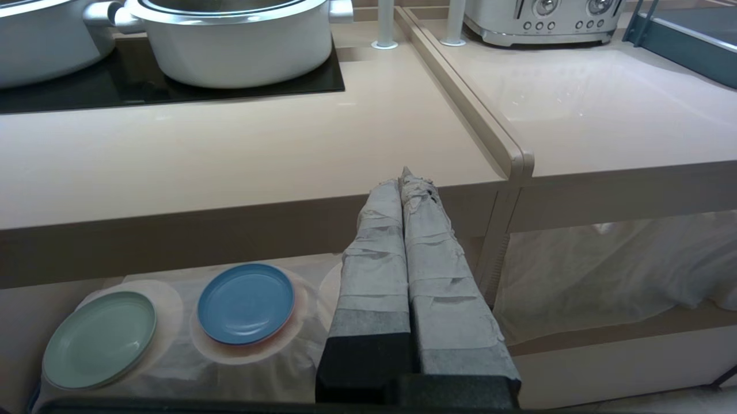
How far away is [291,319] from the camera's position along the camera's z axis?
0.750 m

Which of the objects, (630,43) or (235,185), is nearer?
(235,185)

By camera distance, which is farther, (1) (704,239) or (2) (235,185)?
(1) (704,239)

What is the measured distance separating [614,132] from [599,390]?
2.641 ft

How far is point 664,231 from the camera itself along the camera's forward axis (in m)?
0.721

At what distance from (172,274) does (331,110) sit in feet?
1.909

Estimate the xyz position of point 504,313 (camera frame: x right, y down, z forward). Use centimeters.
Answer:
(28.8, 22.1, 79.1)

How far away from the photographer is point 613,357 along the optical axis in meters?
0.853

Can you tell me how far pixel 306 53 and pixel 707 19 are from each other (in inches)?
34.74

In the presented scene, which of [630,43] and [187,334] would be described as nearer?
[187,334]

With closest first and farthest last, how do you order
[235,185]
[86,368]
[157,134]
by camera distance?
[235,185] < [157,134] < [86,368]

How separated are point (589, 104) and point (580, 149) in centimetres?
14.8

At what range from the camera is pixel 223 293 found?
787 millimetres

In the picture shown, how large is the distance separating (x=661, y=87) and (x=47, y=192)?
901 mm

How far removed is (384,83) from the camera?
635 mm

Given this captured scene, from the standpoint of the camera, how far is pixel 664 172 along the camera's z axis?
1.503 feet

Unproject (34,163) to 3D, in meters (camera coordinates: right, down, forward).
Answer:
(-0.416, -0.058, 0.454)

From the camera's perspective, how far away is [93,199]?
40.1 cm

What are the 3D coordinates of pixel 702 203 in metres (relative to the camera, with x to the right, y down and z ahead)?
(0.470, -0.009, 0.519)

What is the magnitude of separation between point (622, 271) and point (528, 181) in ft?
1.684

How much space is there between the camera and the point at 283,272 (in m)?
0.830

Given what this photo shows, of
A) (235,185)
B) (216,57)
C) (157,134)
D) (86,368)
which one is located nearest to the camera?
(235,185)

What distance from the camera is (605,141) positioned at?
49.4 cm
